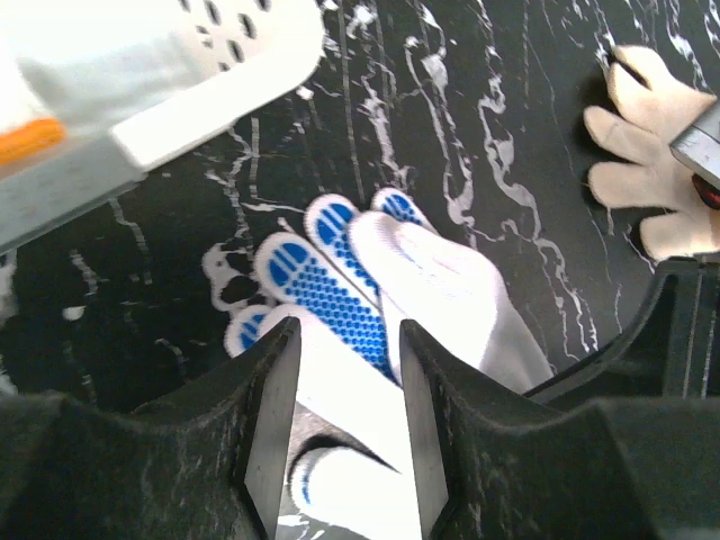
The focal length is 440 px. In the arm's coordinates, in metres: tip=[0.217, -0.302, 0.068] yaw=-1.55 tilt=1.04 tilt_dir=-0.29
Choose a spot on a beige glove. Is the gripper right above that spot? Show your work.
Beige glove: pixel (656, 111)
Going straight down, the gripper lands at: (293, 325)
Gap right in the image: about 0.260 m
Gap up in the image: about 0.150 m
Image right, in the arm's axes = (cos(yaw), sin(yaw)) = (cos(-1.55), sin(-1.55)) = (0.021, -1.000)
Image up, in the arm's axes = (-sin(yaw), cos(yaw)) = (1.000, 0.021)
Move = gap right * image right + gap up * image up = 0.260 * (0.021, -1.000) + 0.150 * (1.000, 0.021) = (0.155, -0.257) m
New position = tip + move = (0.217, -0.302) + (0.155, -0.257) = (0.372, -0.559) m
Distance to move = sqrt(0.155^2 + (-0.257)^2) = 0.300 m
Lined up (within 0.02 m)? 0.300 >= 0.02, so no
